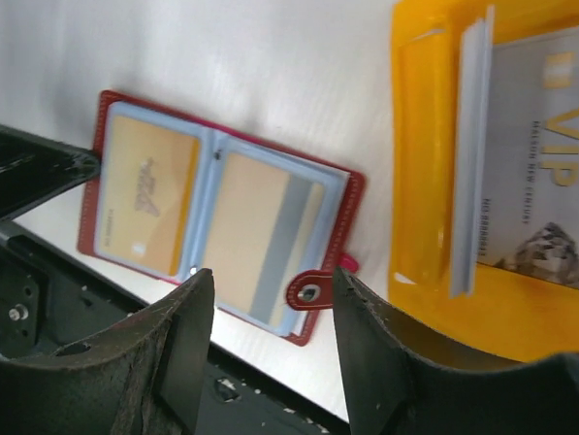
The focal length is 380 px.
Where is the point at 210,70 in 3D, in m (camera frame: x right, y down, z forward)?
(-0.042, -0.078, 0.203)

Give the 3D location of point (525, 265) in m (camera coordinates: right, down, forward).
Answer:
(0.103, 0.021, 0.166)

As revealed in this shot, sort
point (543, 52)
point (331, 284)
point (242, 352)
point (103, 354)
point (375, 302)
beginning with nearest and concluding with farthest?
point (103, 354) < point (375, 302) < point (543, 52) < point (331, 284) < point (242, 352)

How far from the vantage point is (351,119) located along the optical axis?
0.598 feet

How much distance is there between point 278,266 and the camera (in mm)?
210

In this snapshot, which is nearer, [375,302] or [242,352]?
[375,302]

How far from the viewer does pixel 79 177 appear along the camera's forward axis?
0.214m

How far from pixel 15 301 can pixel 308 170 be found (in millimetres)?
268

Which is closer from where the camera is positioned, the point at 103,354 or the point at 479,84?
the point at 103,354

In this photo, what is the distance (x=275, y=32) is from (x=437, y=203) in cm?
11.6

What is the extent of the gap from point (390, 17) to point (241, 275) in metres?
0.150

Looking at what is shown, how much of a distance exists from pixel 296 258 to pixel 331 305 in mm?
31

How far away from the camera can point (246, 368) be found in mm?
239

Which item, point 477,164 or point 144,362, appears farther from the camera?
point 477,164

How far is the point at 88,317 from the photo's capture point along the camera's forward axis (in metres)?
0.279

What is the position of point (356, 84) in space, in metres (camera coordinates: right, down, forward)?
(0.031, -0.062, 0.178)

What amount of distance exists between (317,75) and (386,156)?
0.051 m

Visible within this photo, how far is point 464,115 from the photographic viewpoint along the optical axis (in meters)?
0.120

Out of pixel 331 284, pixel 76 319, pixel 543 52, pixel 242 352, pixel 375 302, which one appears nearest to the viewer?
pixel 375 302

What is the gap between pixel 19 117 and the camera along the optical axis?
262mm

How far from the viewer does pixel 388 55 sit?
17.1cm

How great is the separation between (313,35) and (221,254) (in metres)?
0.126

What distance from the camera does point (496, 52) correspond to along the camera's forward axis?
156 mm
